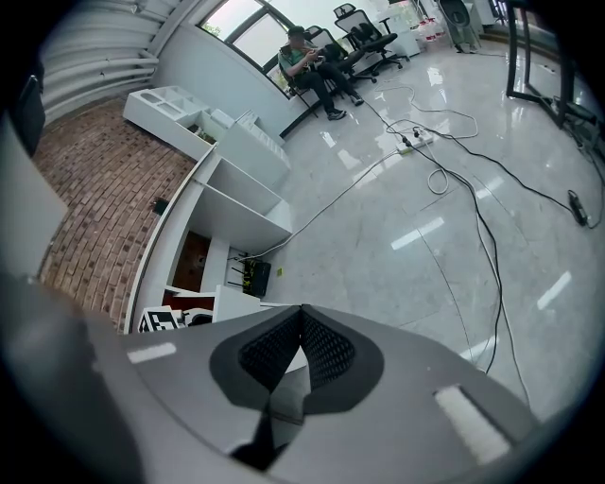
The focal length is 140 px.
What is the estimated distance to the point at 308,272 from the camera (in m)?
0.82

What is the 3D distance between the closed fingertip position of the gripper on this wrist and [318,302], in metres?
0.67

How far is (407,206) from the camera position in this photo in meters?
0.58

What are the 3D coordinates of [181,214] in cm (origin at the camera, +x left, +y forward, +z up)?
(50.2, 48.0, 9.1)

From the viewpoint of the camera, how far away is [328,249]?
0.80 m

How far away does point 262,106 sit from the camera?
5.864ft

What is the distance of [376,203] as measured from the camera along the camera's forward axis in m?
0.70

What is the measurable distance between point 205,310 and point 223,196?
1.965ft

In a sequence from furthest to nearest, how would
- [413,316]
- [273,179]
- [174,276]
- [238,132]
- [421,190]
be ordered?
[273,179]
[238,132]
[174,276]
[421,190]
[413,316]

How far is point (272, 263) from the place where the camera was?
1.08m

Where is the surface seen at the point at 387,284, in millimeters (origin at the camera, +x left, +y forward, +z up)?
(-350, 530, -200)

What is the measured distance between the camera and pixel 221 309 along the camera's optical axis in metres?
0.26

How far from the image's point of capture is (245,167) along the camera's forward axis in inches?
55.59

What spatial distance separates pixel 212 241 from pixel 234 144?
0.98 metres

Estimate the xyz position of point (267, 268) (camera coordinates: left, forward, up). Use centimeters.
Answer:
(27.5, 105.7, -25.0)

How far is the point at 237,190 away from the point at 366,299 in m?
1.11

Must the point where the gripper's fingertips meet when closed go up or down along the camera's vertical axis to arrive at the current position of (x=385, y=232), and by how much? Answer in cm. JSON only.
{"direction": "up", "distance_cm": 7.2}

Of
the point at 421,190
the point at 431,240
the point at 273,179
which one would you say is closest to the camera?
the point at 431,240

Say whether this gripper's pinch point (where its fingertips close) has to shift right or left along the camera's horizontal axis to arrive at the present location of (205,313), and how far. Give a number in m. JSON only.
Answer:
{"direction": "left", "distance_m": 0.235}

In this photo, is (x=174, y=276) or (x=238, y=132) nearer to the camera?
(x=174, y=276)

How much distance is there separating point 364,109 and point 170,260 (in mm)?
1888

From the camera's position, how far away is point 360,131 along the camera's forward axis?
3.293 feet

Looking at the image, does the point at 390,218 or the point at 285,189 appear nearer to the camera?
the point at 390,218

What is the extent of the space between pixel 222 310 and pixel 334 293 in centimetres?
53.8

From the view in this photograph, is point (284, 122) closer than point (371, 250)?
No

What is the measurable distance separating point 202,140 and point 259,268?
1366 mm

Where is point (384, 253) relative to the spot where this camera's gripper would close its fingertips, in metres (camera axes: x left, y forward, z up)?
(-0.369, 0.480, -0.026)
